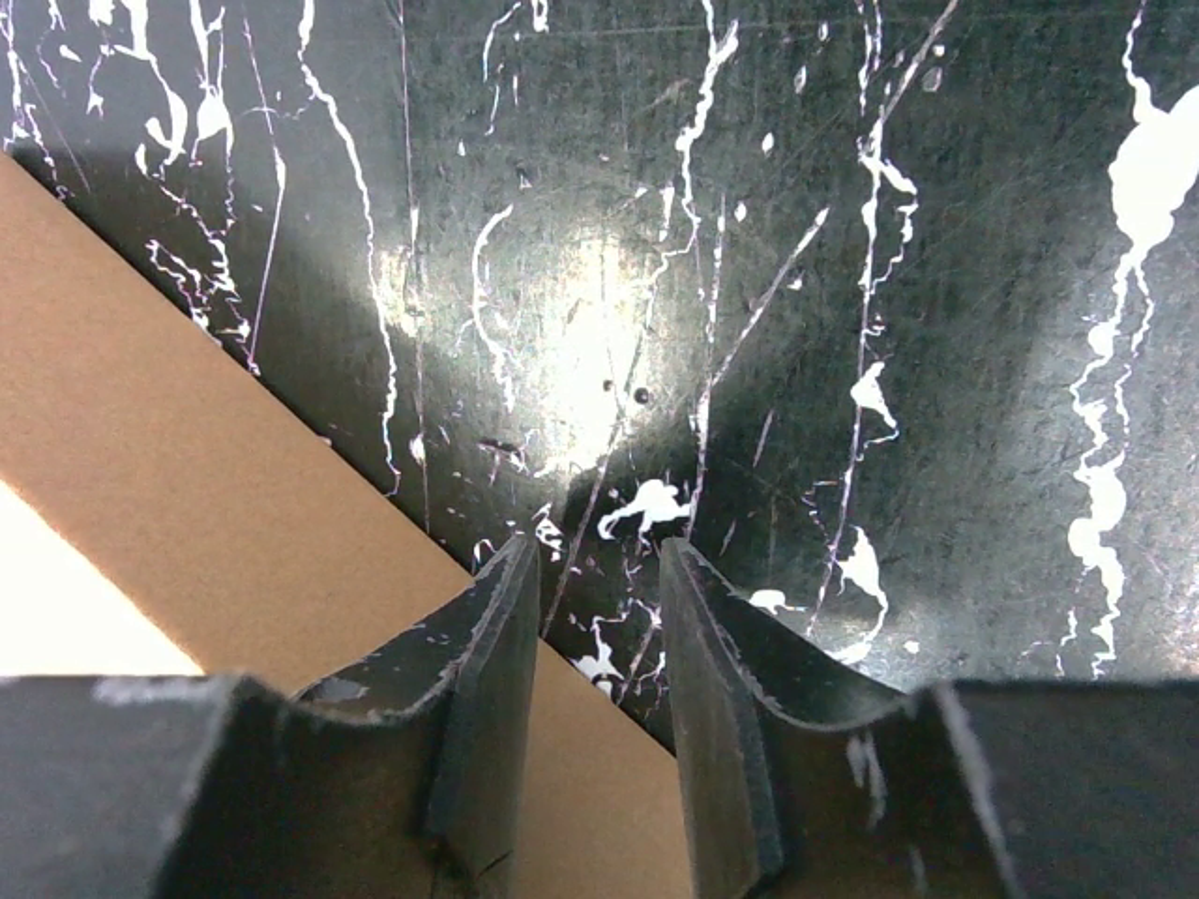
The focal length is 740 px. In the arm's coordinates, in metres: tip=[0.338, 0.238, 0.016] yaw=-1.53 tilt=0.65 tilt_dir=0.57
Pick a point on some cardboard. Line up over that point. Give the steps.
Cardboard: at (210, 542)
Going straight down, the gripper lands at: (611, 538)
Error right in the image ≈ -0.061 m
Error up in the image ≈ 0.009 m
Image right, in the arm's axes = (cos(yaw), sin(yaw)) = (cos(-1.53), sin(-1.53)) = (0.041, -0.999)
Image up, in the arm's axes = (-sin(yaw), cos(yaw)) = (0.999, 0.041)
Move = error right × image right + error up × image up = -0.061 × (0.041, -0.999) + 0.009 × (0.999, 0.041) = (0.006, 0.061) m
Goal = tip + move = (0.338, 0.238) + (0.006, 0.061) = (0.344, 0.299) m
Length of the move = √(0.006² + 0.061²) = 0.061 m
Lined up before moving (within 0.02 m)? 0.061 ≥ 0.02, so no
